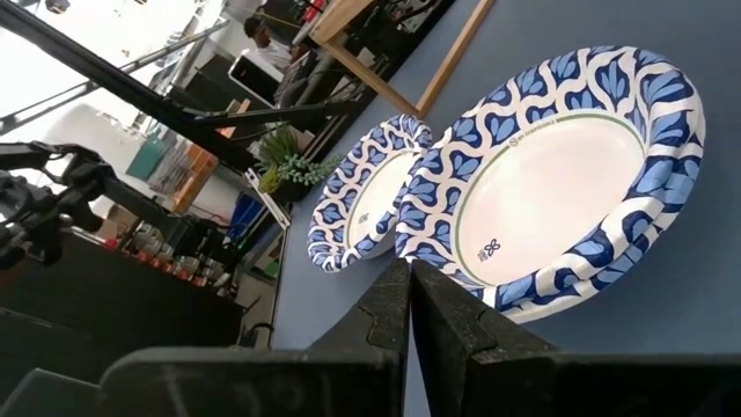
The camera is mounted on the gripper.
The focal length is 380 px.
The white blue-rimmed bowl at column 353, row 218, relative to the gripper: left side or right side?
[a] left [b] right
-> a
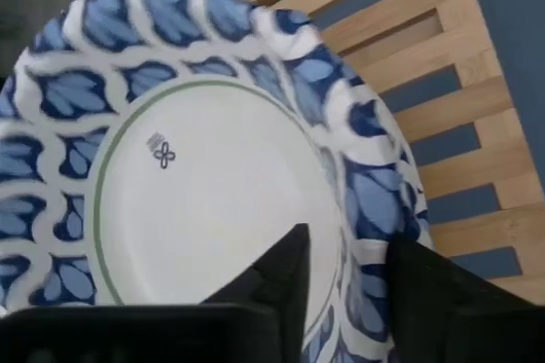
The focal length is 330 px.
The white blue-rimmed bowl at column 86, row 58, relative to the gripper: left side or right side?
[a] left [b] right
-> a
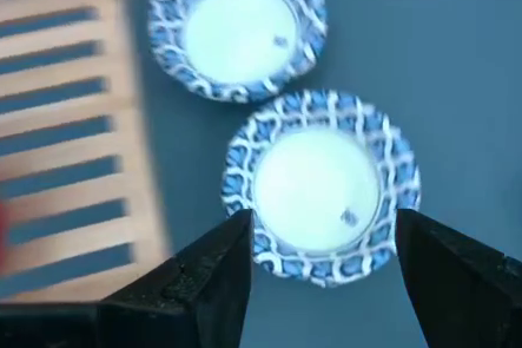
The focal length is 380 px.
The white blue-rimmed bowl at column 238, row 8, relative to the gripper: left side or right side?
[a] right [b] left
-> b
